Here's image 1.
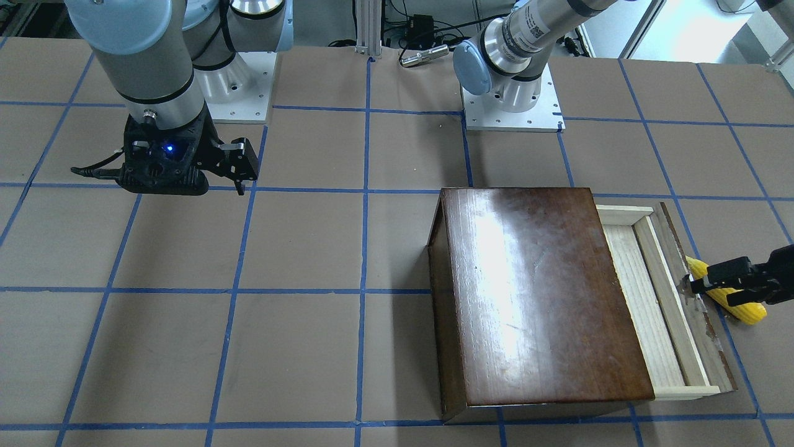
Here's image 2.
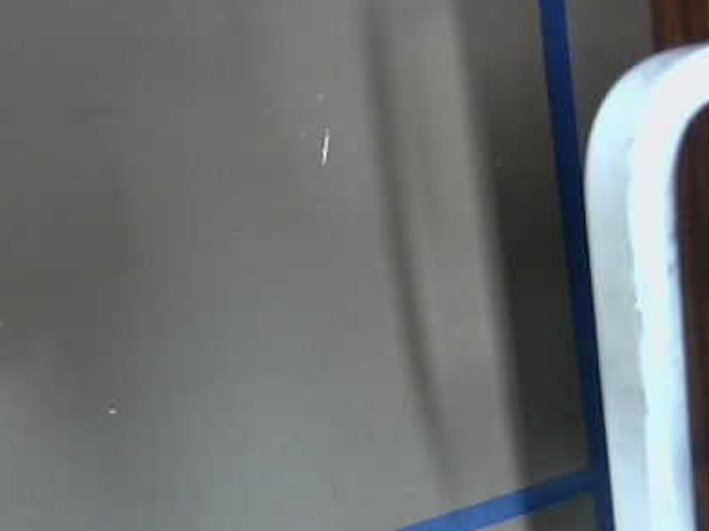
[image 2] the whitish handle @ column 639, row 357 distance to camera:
125 millimeters
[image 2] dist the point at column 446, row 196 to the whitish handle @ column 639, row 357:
153 millimeters
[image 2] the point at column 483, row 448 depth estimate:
291 millimeters
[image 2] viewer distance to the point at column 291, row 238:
258 millimeters
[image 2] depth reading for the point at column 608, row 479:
310 millimeters
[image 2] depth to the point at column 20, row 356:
238 millimeters
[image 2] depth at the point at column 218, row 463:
260 millimeters
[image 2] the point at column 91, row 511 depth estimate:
250 millimeters
